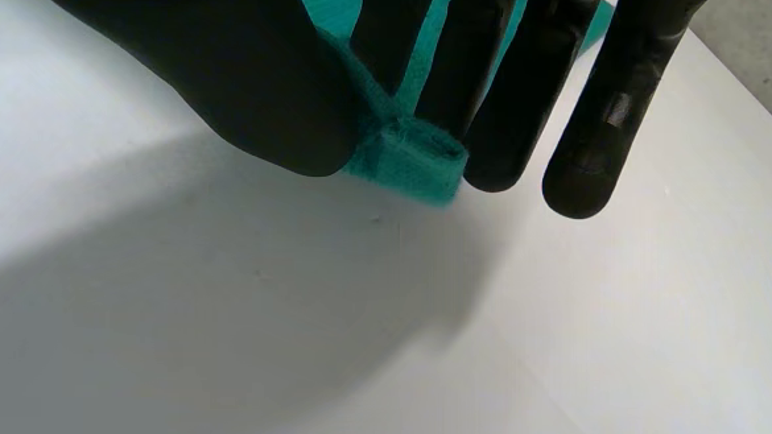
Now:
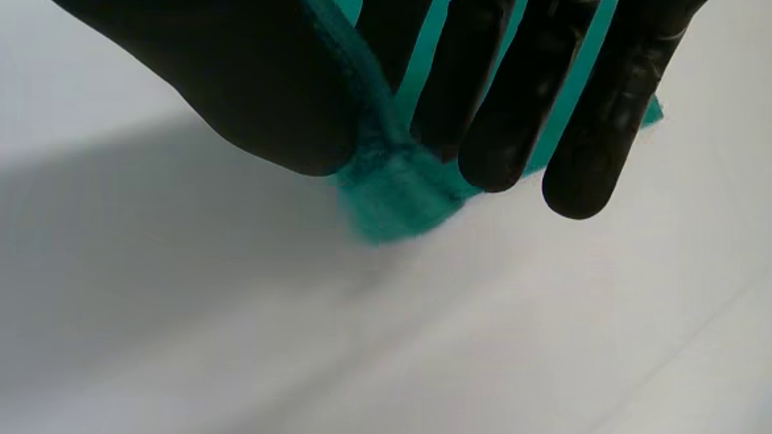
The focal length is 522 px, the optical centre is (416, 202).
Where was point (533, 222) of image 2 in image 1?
[598, 374]
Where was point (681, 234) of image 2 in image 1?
[752, 306]
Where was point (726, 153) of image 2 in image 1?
[732, 190]
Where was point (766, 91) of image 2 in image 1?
[722, 115]
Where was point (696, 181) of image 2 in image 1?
[728, 233]
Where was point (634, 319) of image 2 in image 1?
out of view
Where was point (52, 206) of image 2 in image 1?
out of view
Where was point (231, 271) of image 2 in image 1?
out of view
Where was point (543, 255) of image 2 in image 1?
[633, 423]
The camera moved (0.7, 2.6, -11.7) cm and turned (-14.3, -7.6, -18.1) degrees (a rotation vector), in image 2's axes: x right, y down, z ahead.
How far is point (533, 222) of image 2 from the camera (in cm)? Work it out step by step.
In image 1: (598, 374)
Lens distortion: small
With the camera's turn undone = (598, 374) rotated by (14.3, 7.6, 18.1) degrees = (622, 302)
Disparity in x = 622 − 533 = 89 px
Pixels from centre = 622 − 416 = 206 px
Depth = (focal length × move right − pixels from centre × move ahead) / disparity = (522 × 0.7 − 206 × (-11.7)) / 89 = (365.4 − (-2410.2)) / 89 = 2775.6 / 89 = 31.2 cm
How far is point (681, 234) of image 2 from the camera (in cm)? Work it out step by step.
In image 1: (752, 306)
Lens distortion: small
With the camera's turn undone = (752, 306) rotated by (14.3, 7.6, 18.1) degrees = (807, 295)
Disparity in x = 807 − 681 = 126 px
Pixels from centre = 807 − 416 = 391 px
Depth = (focal length × move right − pixels from centre × move ahead) / disparity = (522 × 0.7 − 391 × (-11.7)) / 126 = (365.4 − (-4574.7)) / 126 = 4940.1 / 126 = 39.2 cm
